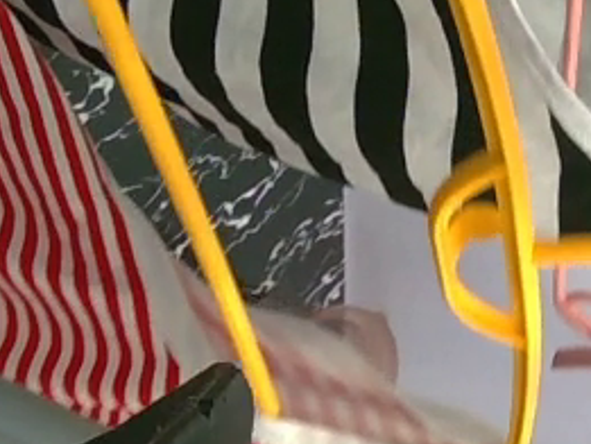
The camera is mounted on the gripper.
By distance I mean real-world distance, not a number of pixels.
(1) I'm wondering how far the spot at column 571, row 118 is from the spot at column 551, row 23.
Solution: 31 mm
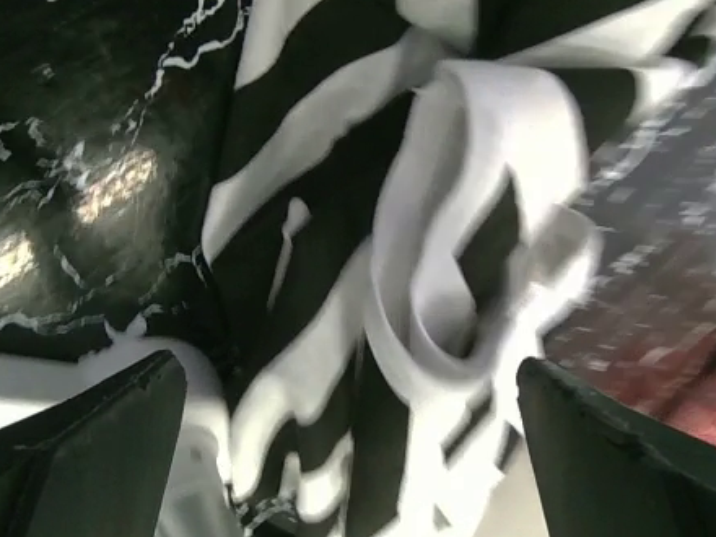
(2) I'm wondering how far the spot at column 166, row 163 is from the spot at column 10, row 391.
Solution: 70 mm
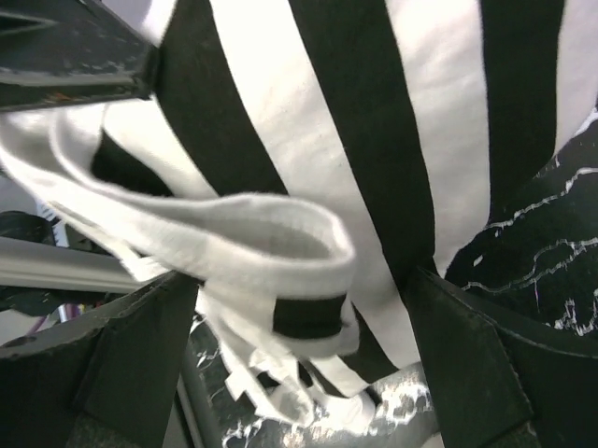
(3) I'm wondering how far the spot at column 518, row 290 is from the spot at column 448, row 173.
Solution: 239 mm
